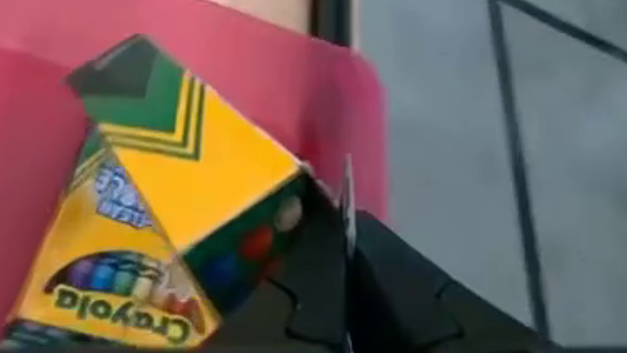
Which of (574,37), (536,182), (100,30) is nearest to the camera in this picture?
(100,30)

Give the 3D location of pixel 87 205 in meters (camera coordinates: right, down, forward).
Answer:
(-0.076, 0.010, 0.181)

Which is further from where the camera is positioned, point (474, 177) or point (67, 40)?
point (474, 177)

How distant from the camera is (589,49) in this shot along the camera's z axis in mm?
2112

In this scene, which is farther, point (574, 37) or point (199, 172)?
point (574, 37)

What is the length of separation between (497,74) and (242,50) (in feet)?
5.45

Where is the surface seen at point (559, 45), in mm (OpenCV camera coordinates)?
(910, -486, 2002)

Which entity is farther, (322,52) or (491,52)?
(491,52)

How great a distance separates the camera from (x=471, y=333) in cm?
6.2

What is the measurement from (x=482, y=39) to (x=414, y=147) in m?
0.57

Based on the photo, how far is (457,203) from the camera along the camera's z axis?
1.46m

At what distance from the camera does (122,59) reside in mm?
140

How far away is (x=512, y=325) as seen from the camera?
65mm

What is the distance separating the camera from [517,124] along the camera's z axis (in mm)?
1710

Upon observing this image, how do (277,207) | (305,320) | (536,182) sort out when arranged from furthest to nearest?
(536,182) → (277,207) → (305,320)

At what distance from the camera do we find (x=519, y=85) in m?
1.78

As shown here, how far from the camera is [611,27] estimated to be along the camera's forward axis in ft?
7.51

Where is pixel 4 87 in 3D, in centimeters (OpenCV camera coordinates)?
(-12.9, -3.7, 21.9)

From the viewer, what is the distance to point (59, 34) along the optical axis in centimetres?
21.6

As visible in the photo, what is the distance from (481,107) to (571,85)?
1.737 ft

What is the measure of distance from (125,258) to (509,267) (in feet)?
4.79

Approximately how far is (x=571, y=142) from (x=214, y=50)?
1.84 metres

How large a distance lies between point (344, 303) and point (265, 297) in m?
0.01
